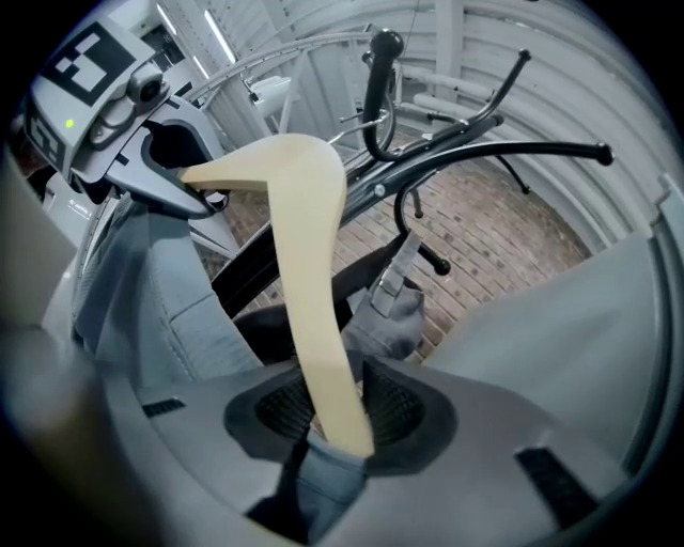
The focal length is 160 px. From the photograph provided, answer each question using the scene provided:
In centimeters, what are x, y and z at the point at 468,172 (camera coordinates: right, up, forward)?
(73.4, 59.2, 70.2)

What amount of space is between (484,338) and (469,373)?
0.290 feet

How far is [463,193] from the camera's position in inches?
26.01

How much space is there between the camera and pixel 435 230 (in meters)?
0.629

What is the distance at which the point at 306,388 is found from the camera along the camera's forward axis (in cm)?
7.7

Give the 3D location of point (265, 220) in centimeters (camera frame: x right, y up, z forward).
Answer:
(-44.9, 31.5, 87.0)

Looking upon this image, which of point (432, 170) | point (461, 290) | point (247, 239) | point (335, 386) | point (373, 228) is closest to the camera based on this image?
point (335, 386)

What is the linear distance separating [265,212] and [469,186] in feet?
3.857

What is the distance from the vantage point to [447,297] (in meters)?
0.532

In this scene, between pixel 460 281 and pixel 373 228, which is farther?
pixel 373 228

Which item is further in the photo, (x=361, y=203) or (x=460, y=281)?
(x=460, y=281)

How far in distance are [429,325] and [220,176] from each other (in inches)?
24.88

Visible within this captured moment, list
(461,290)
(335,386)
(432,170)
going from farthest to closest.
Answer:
(461,290)
(432,170)
(335,386)

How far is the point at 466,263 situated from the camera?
553 mm

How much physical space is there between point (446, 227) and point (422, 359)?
0.549 m

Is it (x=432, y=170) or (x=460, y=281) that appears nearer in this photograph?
(x=432, y=170)

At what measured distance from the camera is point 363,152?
757mm

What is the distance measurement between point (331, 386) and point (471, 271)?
696 millimetres

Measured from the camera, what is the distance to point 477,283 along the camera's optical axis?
51.8cm

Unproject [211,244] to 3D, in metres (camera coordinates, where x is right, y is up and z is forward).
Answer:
(-0.556, 0.128, 0.570)

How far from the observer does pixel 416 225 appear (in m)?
0.656

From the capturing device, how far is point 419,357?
486 millimetres

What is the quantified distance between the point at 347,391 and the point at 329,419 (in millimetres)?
22
